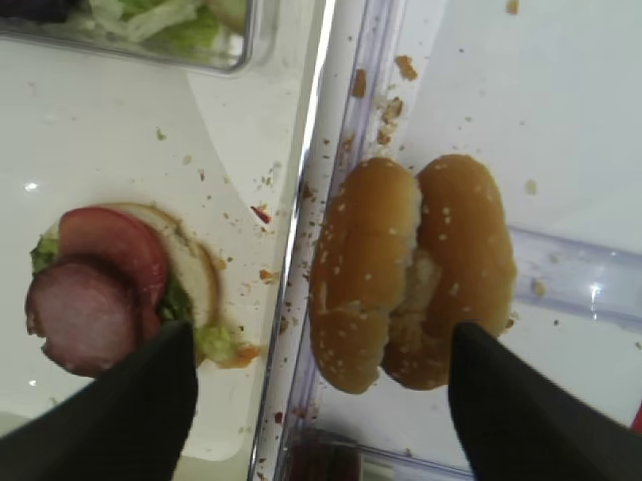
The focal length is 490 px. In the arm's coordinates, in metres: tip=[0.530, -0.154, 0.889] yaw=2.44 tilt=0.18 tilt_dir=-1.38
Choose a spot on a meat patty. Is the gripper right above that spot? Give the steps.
Meat patty: at (85, 312)
Spot straight below the gripper: (336, 307)
Offset right in the image ≈ -0.114 m
Offset up in the image ≈ -0.031 m
Image right, in the arm's axes = (cos(yaw), sin(yaw)) = (cos(2.44), sin(2.44)) = (-0.764, 0.645)
Image up, in the arm's axes = (-sin(yaw), cos(yaw)) = (-0.645, -0.764)
Move = offset right × image right + offset up × image up = -0.114 × (-0.764, 0.645) + (-0.031) × (-0.645, -0.764) = (0.107, -0.050) m
Goal = tip + move = (0.530, -0.154) + (0.107, -0.050) = (0.637, -0.204) m
Distance to move = √(0.107² + (-0.050)²) = 0.118 m
Lined up (within 0.02 m)? 0.118 ≥ 0.02, so no
